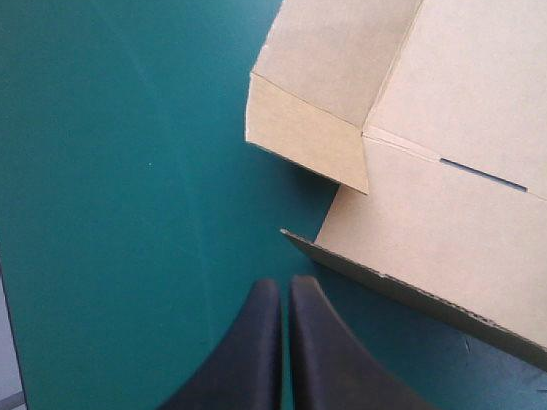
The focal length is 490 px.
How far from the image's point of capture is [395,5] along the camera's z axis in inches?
14.80

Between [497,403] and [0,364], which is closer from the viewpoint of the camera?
[497,403]

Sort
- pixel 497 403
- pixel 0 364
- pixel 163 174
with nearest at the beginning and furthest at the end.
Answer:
pixel 497 403 < pixel 163 174 < pixel 0 364

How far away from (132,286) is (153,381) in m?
0.077

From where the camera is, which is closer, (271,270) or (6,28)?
(271,270)

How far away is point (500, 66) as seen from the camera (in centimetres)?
35.2

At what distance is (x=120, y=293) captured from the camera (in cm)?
42.2

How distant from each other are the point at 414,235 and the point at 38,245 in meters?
0.329

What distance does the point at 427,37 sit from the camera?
14.63 inches

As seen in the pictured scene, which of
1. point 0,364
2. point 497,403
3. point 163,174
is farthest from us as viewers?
point 0,364

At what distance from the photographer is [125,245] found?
1.401 ft

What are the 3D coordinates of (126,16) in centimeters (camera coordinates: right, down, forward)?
(-13.8, -17.8, 46.4)

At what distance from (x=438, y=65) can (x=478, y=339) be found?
0.196m

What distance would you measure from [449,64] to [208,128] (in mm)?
198

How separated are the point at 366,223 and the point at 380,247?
20 millimetres

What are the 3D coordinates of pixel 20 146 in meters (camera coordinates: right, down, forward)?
(-0.243, -0.057, 0.479)

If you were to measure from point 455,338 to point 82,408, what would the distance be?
0.299 meters

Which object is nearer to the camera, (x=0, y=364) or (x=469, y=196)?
(x=469, y=196)

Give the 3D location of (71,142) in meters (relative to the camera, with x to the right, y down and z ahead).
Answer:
(-0.187, -0.058, 0.462)

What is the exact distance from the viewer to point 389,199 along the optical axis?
36.3 centimetres

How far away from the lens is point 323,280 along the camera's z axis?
14.57 inches

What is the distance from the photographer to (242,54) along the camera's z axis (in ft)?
1.376

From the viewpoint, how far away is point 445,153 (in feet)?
1.166
